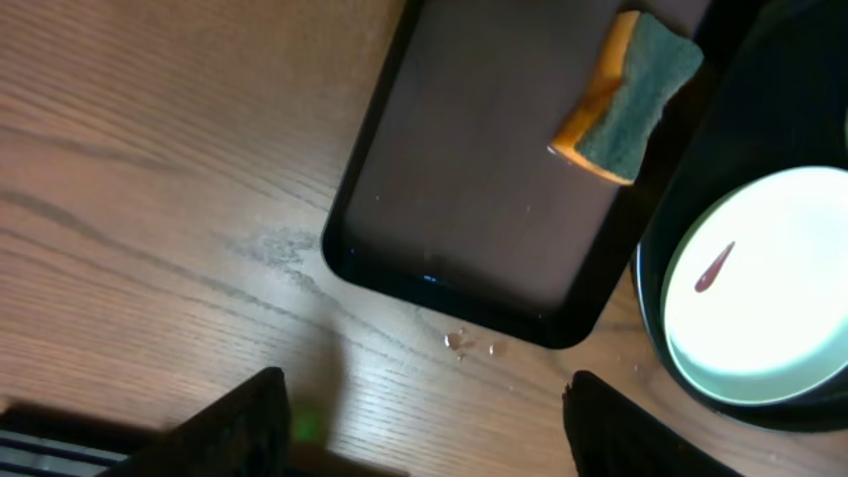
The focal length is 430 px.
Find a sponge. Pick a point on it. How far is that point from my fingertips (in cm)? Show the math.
Where the fingertips would meet: at (423, 392), depth ~ 9.5 cm
Sponge: at (649, 61), depth ~ 25.3 cm
Forward = object depth - fingertip depth = 25.3 - 9.5 = 15.8 cm
Right of the fingertips ~ 13.2 cm
Down from the fingertips ~ -13.9 cm
Straight-line distance = sqrt(forward**2 + right**2 + down**2) = sqrt(15.8**2 + 13.2**2 + (-13.9)**2) = 24.8 cm
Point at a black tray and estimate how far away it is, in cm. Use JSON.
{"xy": [773, 130], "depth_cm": 30.2}
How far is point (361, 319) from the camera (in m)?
0.31
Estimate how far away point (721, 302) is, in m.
0.33
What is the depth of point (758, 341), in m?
0.34
